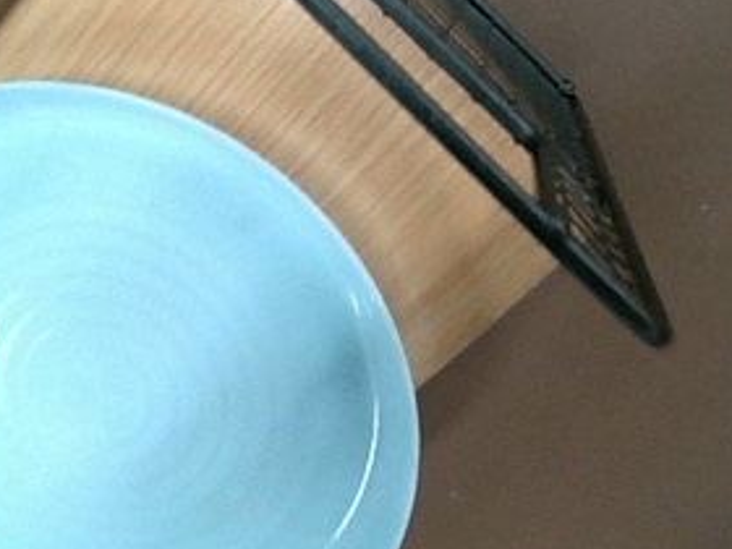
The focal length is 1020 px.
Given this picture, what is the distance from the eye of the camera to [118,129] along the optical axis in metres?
0.247

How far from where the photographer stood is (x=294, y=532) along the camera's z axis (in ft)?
0.921

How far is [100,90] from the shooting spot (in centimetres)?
24.1

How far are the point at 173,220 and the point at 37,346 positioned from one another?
0.054m

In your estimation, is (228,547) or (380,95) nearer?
(380,95)

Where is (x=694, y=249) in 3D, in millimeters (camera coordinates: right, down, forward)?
(133, -10, 414)

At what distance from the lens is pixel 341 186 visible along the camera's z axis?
26.1 centimetres

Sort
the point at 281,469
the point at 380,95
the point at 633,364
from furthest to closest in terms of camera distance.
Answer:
the point at 633,364, the point at 281,469, the point at 380,95

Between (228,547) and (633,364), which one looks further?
(633,364)

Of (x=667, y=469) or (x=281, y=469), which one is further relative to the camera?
(x=667, y=469)

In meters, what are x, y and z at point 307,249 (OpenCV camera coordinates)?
(-0.015, -0.006, 0.254)

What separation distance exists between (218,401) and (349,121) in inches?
3.26

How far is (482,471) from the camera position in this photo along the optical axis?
461 mm

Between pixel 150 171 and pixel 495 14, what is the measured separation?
190mm

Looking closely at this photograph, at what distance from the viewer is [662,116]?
39.8cm

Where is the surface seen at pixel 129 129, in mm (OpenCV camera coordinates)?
(-58, -36, 247)

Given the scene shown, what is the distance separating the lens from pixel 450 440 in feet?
1.503

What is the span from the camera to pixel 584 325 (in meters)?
0.431

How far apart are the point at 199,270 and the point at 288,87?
0.052 m

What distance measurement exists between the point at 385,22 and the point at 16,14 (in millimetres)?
96

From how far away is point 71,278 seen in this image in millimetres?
265

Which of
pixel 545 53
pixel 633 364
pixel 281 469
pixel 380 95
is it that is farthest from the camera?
pixel 633 364

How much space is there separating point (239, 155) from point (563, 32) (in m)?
0.193
